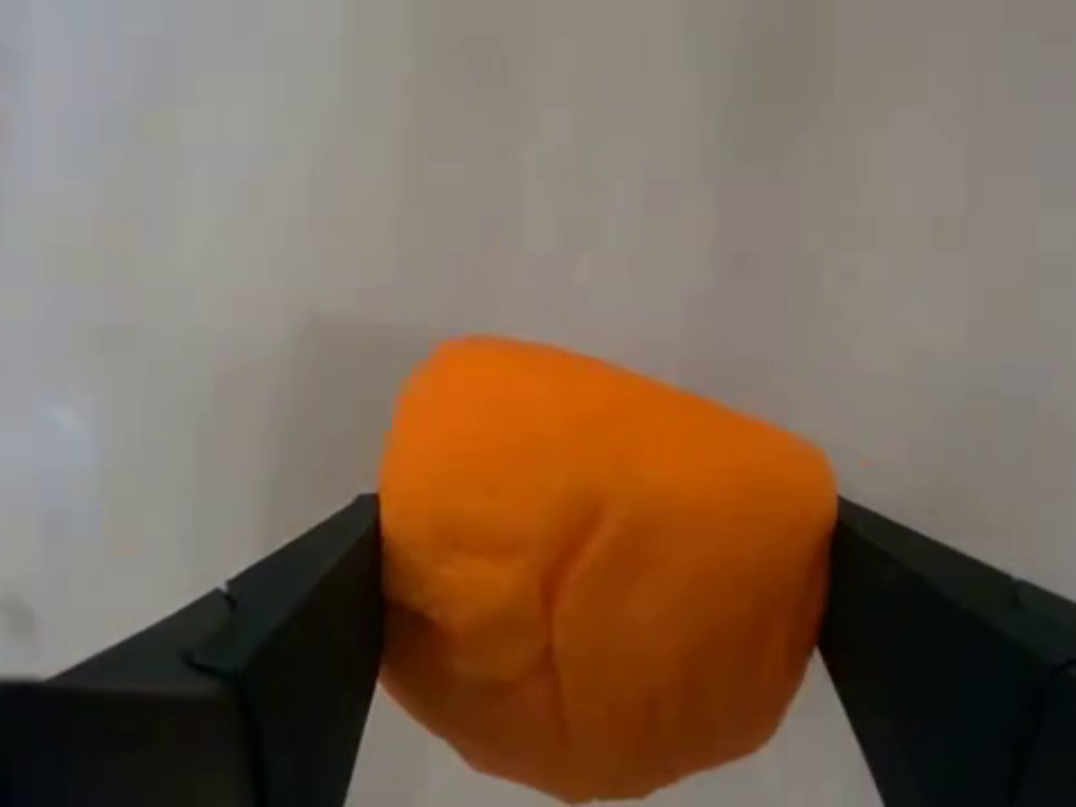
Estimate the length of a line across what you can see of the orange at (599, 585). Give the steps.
Real size ~ 5.7 cm
Edge pixels: (382, 510), (808, 659)
Size in the image = sqrt((808 - 382)**2 + (659 - 510)**2) = 451 px
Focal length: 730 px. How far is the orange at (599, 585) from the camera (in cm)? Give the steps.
Depth = focal length * real size / size in the image = 730 * 5.7 / 451 = 9.2 cm
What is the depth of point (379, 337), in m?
0.171
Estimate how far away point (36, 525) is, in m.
0.188
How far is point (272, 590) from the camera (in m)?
0.074
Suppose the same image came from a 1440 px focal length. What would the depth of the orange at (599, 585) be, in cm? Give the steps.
Depth = focal length * real size / size in the image = 1440 * 5.7 / 451 = 18.2 cm
